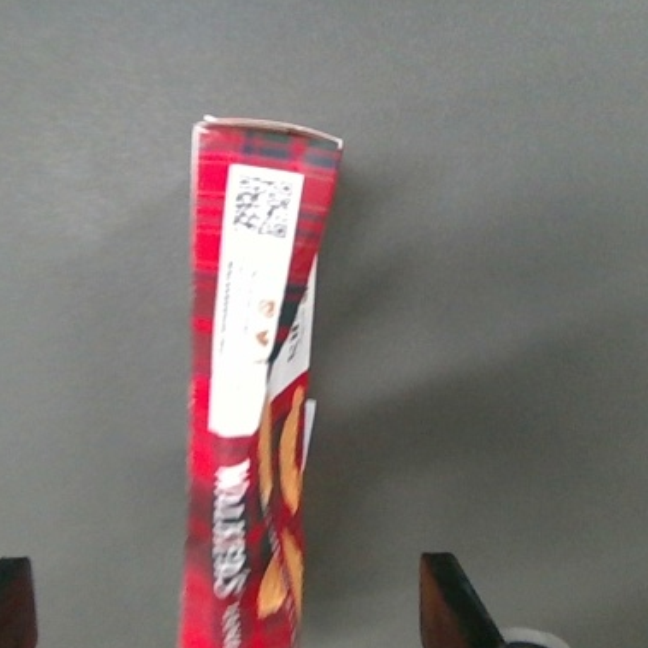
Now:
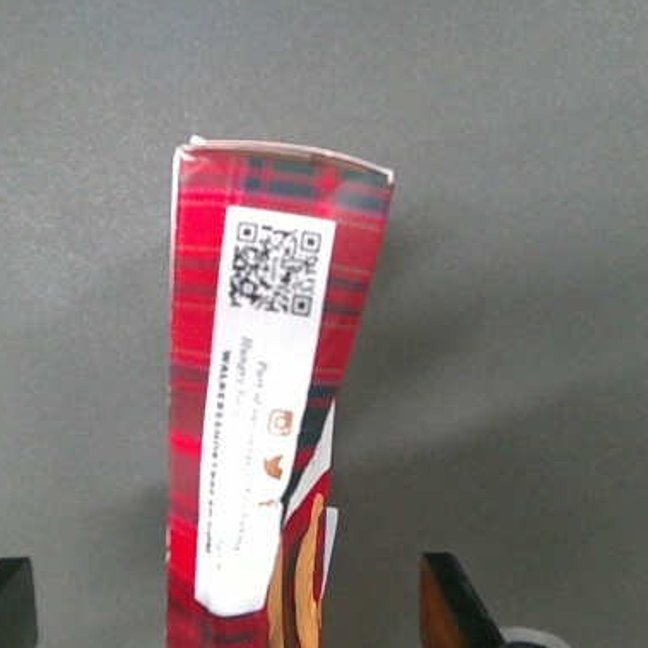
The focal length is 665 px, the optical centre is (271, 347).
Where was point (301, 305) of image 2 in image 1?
[280, 230]
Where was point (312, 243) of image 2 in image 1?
[287, 189]
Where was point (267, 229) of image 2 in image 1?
[257, 180]
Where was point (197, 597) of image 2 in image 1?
[210, 429]
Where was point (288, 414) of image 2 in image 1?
[271, 303]
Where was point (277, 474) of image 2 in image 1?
[264, 343]
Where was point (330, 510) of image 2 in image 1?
[309, 402]
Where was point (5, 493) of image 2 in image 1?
[52, 391]
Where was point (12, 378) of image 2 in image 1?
[57, 299]
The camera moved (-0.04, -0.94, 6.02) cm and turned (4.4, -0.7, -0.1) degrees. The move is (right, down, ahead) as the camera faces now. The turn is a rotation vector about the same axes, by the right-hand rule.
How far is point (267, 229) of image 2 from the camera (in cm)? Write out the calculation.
Same point in image 1: (257, 180)
Lens distortion: small
Without the rotation = (257, 180) rotated by (-4.4, 0.7, 0.1) degrees = (266, 233)
Shift in y = 233 − 229 = 4 px, too small to triangulate
Estimated depth ≈ 11.0 cm
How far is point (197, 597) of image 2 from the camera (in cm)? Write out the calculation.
Same point in image 1: (210, 429)
Lens distortion: small
Without the rotation = (210, 429) rotated by (-4.4, 0.7, 0.1) degrees = (217, 481)
Shift in y = 481 − 597 = -116 px
Pixels from centre = 481 − 347 = 134 px
Depth = (focal length × move down − pixels from centre × move ahead) ÷ shift = (665 × (-0.94) − 134 × 6.02) ÷ (-116) = (-625.1 − 806.68) ÷ (-116) = -1431.78 ÷ (-116) = 12.3 cm
